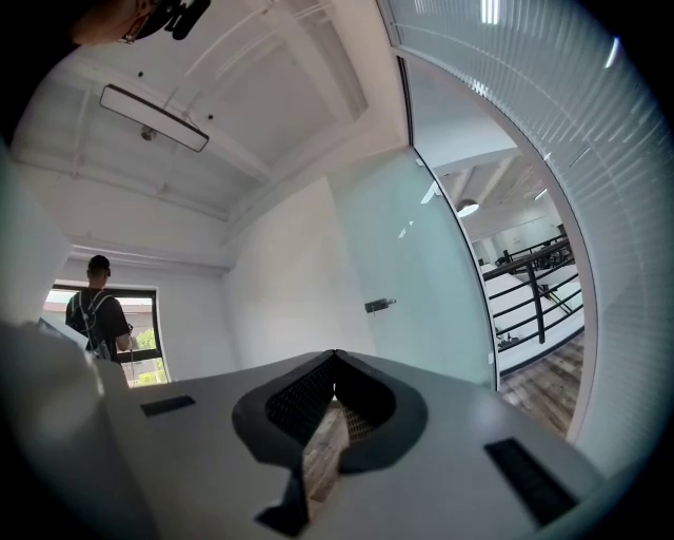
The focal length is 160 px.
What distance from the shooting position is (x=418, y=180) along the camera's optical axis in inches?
45.99

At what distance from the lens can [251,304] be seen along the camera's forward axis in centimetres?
196.7

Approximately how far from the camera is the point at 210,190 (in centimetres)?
202.7

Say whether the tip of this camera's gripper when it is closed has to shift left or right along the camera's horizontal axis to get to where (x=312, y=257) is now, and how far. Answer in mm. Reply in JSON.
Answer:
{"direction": "left", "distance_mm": 248}

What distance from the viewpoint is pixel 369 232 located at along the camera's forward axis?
1.29 m

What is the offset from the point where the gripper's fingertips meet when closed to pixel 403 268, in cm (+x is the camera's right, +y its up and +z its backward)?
(52.0, 7.2, -105.5)

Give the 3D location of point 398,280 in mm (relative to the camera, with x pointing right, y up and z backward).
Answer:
(472, -70, -1167)

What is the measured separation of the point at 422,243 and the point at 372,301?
0.60 meters

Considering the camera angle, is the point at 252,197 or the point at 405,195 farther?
the point at 252,197

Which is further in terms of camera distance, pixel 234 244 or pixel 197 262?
pixel 234 244

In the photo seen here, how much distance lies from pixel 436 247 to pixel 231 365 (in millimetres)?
3066

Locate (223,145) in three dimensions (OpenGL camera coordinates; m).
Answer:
(-1.358, 1.513, -1.368)

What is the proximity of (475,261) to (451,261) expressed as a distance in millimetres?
200

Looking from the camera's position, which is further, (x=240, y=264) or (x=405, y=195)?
(x=240, y=264)

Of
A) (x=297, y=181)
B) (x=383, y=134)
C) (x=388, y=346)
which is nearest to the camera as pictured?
(x=388, y=346)

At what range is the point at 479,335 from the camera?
88.9 cm

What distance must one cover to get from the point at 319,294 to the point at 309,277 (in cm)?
21.2

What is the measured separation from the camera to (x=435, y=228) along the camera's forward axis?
1.09 m

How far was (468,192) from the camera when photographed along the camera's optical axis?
2.23 meters

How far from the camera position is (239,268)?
6.991 feet

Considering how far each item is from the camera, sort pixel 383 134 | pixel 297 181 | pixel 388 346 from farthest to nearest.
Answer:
pixel 297 181, pixel 383 134, pixel 388 346

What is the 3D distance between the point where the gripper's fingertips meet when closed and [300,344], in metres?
1.72

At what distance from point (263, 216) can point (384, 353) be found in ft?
7.05

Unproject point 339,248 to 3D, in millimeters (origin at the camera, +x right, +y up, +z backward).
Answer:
(27, 217, -1519)

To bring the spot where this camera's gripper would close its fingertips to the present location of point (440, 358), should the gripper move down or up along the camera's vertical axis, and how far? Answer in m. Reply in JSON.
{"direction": "down", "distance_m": 0.600}

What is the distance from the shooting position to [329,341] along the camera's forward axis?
4.856ft

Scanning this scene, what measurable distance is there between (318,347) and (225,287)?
1846 mm
